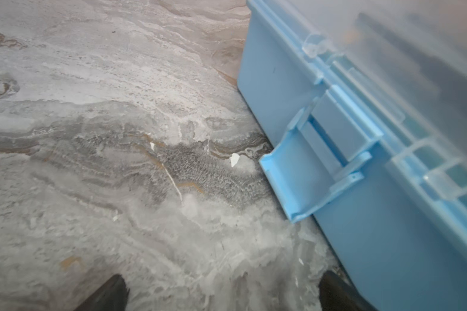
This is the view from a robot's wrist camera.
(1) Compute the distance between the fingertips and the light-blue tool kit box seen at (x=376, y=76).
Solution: 117 mm
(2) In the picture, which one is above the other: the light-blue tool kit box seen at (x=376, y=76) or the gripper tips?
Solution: the light-blue tool kit box seen at (x=376, y=76)
